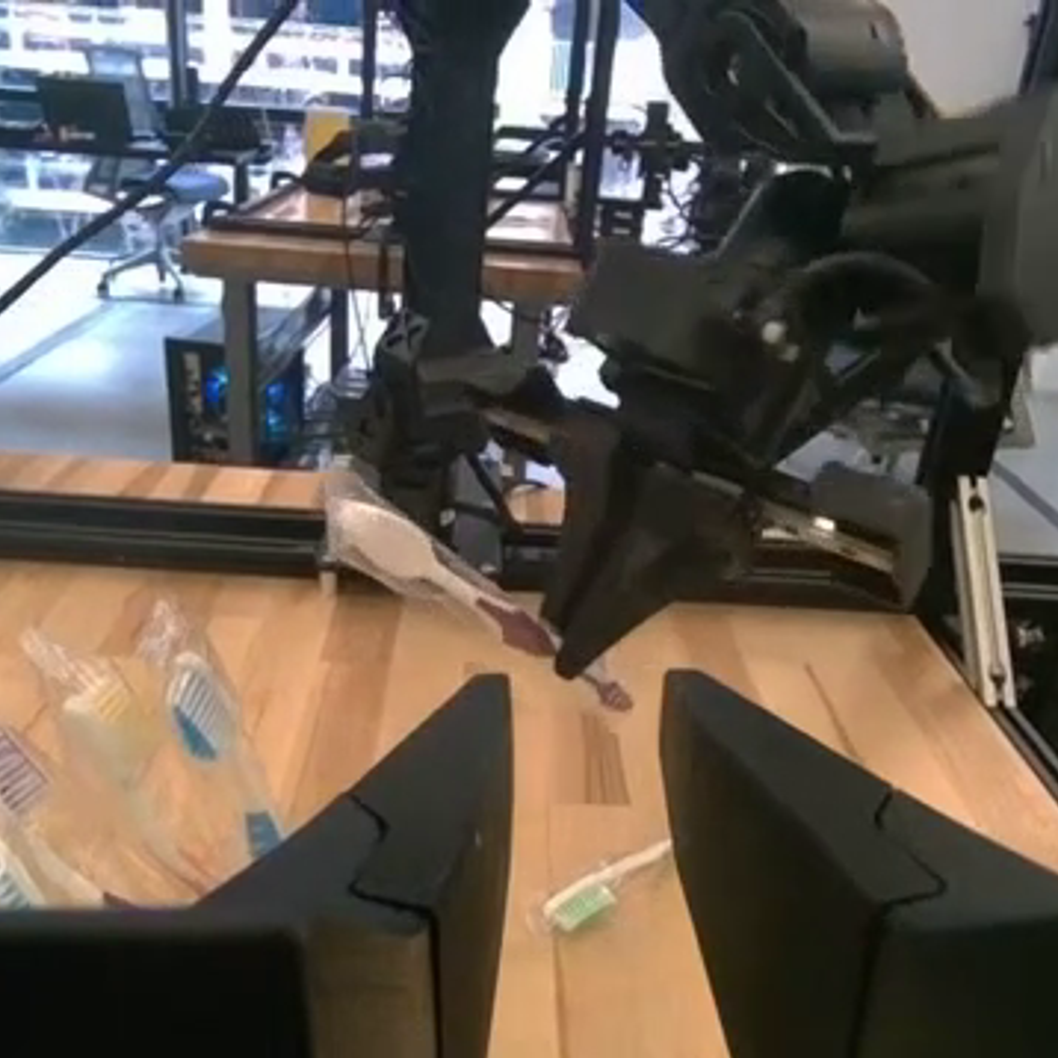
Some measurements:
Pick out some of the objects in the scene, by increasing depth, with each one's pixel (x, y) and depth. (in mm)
wooden workbench: [350, 252]; 1852 mm
computer monitor: [99, 110]; 3711 mm

